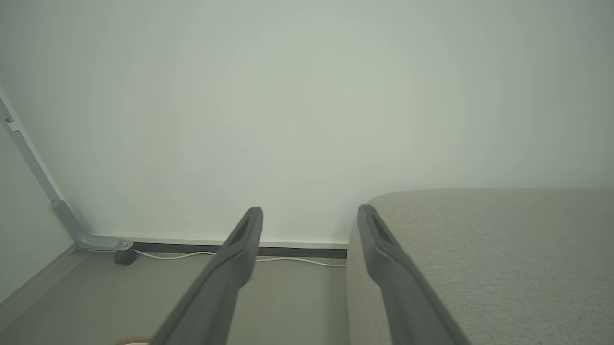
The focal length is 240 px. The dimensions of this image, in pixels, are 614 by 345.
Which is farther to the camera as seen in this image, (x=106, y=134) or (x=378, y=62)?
(x=106, y=134)

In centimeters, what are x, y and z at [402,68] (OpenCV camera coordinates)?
(20.8, -26.6, 50.5)

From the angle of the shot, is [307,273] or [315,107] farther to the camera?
[307,273]

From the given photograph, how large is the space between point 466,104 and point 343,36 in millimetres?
316

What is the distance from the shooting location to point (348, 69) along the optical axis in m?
0.518

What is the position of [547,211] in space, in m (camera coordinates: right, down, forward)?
(0.399, 0.033, 0.373)

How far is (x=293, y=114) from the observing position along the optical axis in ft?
1.905

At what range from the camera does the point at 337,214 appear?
0.728 metres

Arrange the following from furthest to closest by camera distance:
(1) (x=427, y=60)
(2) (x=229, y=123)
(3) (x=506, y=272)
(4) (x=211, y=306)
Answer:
(2) (x=229, y=123) > (1) (x=427, y=60) > (3) (x=506, y=272) > (4) (x=211, y=306)

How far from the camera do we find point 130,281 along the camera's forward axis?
30.06 inches

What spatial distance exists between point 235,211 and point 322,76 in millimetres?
476

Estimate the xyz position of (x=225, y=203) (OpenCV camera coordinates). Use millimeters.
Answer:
(-255, 40, 744)

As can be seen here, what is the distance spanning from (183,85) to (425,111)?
580 mm

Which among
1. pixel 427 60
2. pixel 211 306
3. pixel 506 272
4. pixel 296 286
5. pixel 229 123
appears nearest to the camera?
pixel 211 306

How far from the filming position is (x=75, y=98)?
0.607m

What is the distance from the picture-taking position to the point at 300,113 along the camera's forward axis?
57.8 centimetres

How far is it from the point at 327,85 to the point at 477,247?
1.416 ft

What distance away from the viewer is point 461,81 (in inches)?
19.80

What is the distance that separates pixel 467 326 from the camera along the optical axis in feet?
0.759

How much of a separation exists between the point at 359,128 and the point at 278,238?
445mm

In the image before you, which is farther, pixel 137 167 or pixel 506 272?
pixel 137 167

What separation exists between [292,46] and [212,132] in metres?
0.293

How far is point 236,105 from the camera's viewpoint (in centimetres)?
58.2
